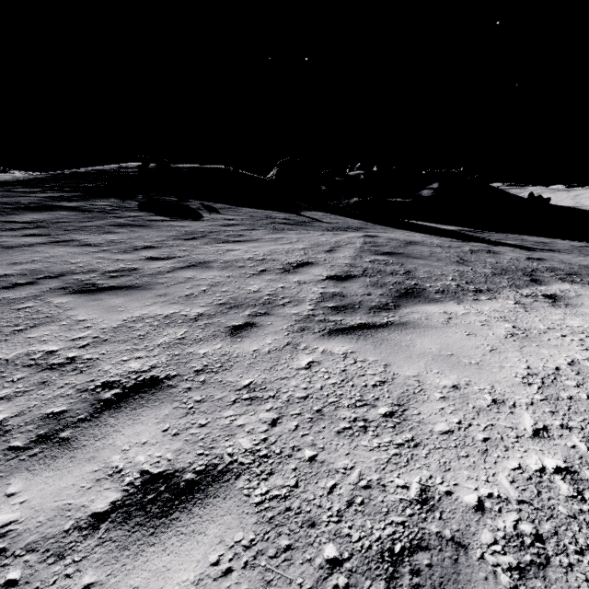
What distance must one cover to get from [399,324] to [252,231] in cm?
745

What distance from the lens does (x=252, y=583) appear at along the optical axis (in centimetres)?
117

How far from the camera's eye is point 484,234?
1616cm

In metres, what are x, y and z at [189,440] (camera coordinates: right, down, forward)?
(-0.68, 0.94, 1.90)

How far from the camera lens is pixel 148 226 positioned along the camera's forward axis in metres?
9.58

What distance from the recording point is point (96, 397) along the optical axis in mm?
2309

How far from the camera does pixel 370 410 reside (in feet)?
6.72

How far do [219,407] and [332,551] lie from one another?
1.20 m

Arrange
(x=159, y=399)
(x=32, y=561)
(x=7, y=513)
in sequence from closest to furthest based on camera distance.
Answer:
1. (x=32, y=561)
2. (x=7, y=513)
3. (x=159, y=399)

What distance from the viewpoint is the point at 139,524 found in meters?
1.41

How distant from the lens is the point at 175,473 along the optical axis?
1669mm

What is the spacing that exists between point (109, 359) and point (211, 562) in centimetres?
219

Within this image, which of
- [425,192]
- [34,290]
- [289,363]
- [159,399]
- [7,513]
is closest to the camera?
[7,513]

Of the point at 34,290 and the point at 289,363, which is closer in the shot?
the point at 289,363

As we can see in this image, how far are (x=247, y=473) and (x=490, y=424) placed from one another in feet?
5.01

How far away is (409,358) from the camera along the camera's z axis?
2.65 m

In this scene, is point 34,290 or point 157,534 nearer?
point 157,534

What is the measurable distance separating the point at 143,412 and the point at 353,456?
151 centimetres

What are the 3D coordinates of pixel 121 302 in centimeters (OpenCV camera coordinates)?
(-249, 11, 422)

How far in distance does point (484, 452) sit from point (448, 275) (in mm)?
4629

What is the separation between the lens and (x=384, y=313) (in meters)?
3.91

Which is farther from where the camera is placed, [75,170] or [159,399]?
[75,170]

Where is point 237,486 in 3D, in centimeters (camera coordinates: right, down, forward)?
(-30, 102, 157)
